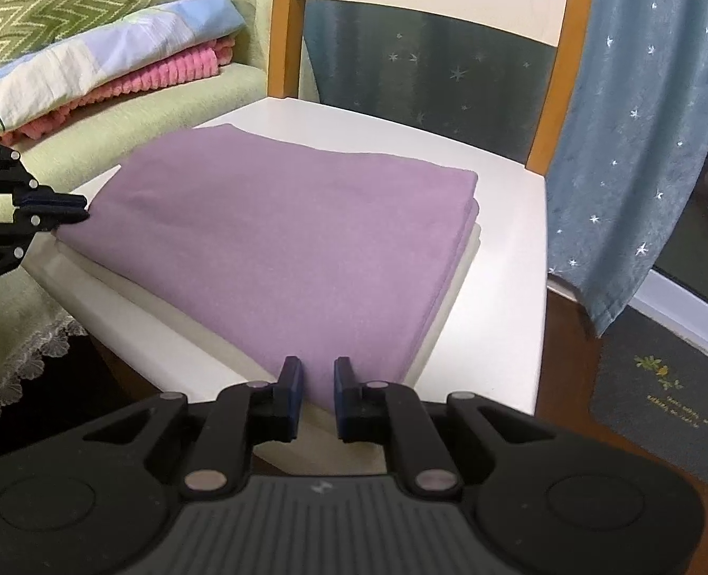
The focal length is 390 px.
Find the distance between the point at 278,261 and the camera. Use mm. Format: JSON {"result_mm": 207}
how much further is the point at 48,193 than the point at 76,527 from the cam
Use mm. Format: JSON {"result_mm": 175}
how far is it the point at 76,527 to the point at 276,403
Use mm. Format: JSON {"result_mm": 64}
Compute the depth of the point at 276,403 in camera coordinates. Use mm. Format: JSON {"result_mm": 98}
The point at 649,360 — depth in mm? Format: JSON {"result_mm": 718}
I'd like the distance from the camera to the point at 380,195. Use mm. Format: JSON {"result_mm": 232}
If you measured straight from the point at 278,261 to the point at 380,195 with a ruler, what would you get in mm? Format: JSON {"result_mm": 74}
The point at 205,73 is how far from the camera in mm? Format: JSON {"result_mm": 578}
